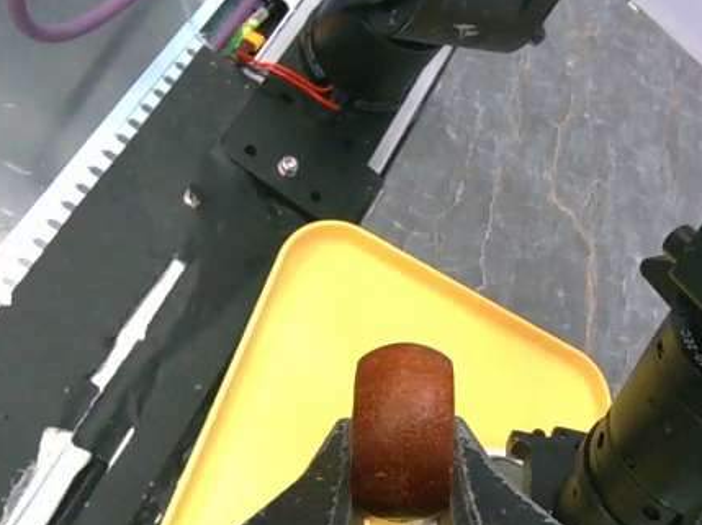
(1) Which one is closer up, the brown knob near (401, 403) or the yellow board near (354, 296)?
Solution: The brown knob.
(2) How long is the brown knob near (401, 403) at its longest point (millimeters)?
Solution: 27 mm.
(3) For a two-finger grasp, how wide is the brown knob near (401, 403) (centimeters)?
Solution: 1.6 cm.
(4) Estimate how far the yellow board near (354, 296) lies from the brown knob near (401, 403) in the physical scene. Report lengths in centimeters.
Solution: 27.4 cm.
